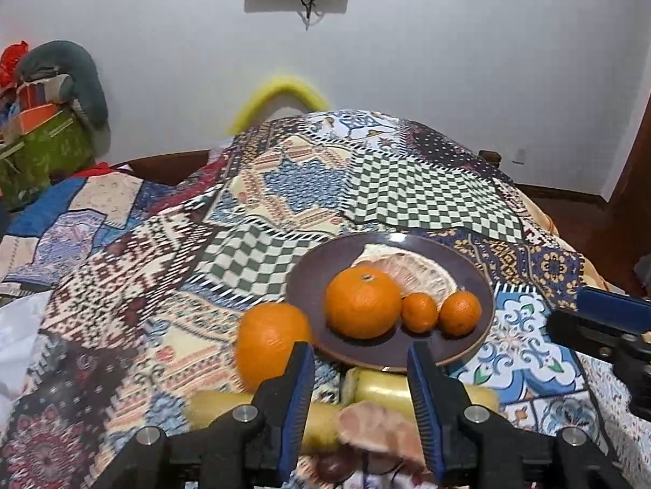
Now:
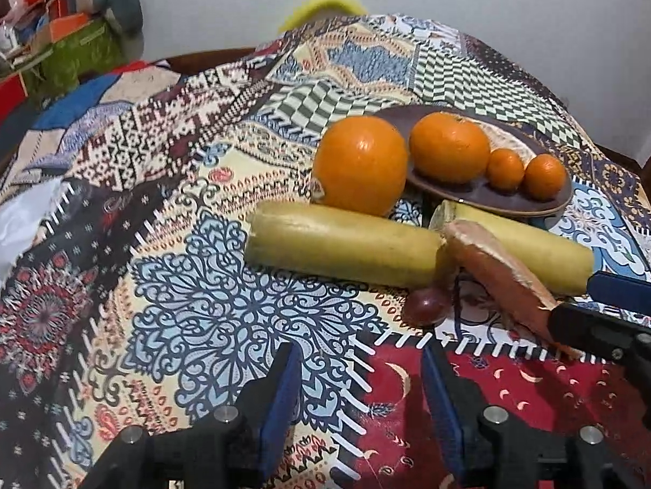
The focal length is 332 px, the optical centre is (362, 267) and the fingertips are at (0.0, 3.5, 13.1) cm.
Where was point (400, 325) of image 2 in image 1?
[314, 482]
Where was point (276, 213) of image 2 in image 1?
[205, 408]
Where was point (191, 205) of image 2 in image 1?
[145, 384]
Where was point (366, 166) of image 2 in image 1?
[271, 360]
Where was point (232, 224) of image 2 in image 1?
[179, 400]
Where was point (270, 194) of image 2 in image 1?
[206, 371]
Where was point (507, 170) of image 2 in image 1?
[419, 318]
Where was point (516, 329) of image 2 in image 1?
[420, 473]
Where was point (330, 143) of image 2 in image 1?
[242, 341]
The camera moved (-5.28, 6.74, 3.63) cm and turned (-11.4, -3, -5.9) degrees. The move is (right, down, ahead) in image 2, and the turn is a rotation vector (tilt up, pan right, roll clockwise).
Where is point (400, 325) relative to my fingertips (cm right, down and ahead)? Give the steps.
Match in image 1: (314, 482)
Lens distortion: too large to triangulate
Depth: about 16.7 cm
Right of the camera = (x - centre x) * depth / focal length = (400 - 362) * 16.7 / 332 = 1.9 cm
Down from the camera = (y - centre y) * depth / focal length = (325 - 267) * 16.7 / 332 = 2.9 cm
From the fingertips = (right, down, depth) - fingertips = (1.9, 2.9, 16.7) - (0.0, 3.5, 13.1) = (1.9, -0.6, 3.6) cm
Is that point where the fingertips would close? no
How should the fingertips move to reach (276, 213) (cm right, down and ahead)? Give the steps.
Match in image 1: (205, 408)
Lens distortion: too large to triangulate
Depth: about 16.1 cm
Right of the camera: about -4.3 cm
Down from the camera: about -2.7 cm
From the fingertips = (right, down, depth) - fingertips = (-4.3, -2.7, 16.1) - (0.0, 3.5, 13.1) = (-4.3, -6.2, 3.0) cm
Is that point where the fingertips would close? no
